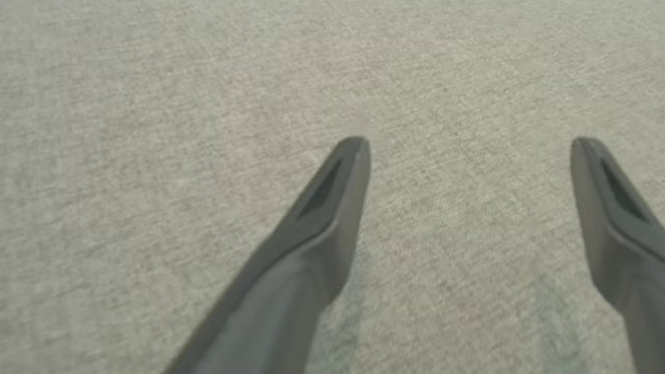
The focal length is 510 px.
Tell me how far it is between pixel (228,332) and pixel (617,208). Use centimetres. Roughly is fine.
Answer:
6 cm
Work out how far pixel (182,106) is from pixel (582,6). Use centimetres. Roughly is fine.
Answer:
21 cm
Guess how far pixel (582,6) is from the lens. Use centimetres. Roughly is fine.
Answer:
25 cm
